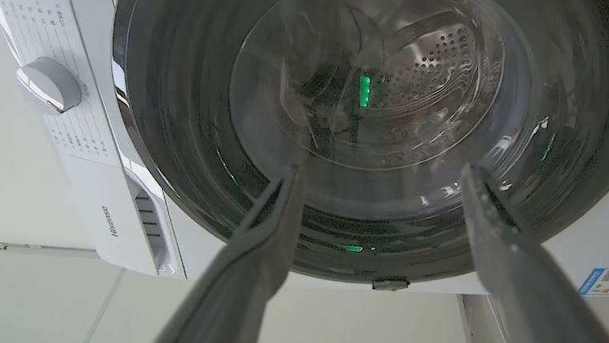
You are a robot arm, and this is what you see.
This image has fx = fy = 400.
(1) Estimate depth: pixel (76, 308). Measure in inches.
Solution: 59.0 inches
(2) distance camera pixel (416, 202)
Measure in inches.
Solution: 19.4 inches
(3) I'm wondering how far pixel (562, 140) is from pixel (601, 193). Measure in inches.
Solution: 3.3 inches
(4) How far is pixel (338, 163) from where the picture was taken in inches?
Solution: 19.5 inches
(5) Camera-to-pixel (562, 140) range in inches?
Solution: 14.4 inches
(6) What's the camera depth reading for pixel (375, 164) in inches?
Solution: 19.4 inches
